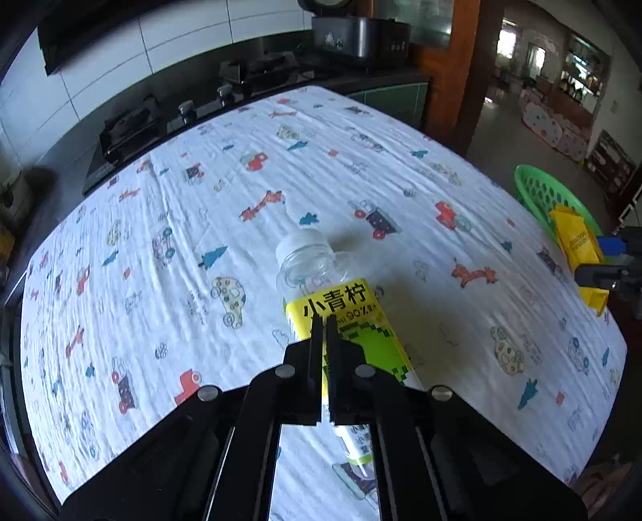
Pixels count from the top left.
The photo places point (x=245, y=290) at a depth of 0.19 m.
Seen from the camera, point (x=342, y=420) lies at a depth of 0.07 m.
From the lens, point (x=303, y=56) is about 0.72 m away.
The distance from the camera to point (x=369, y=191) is 0.25 m.
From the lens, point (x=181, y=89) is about 0.64 m away.
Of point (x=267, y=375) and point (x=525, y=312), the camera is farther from point (x=525, y=312).
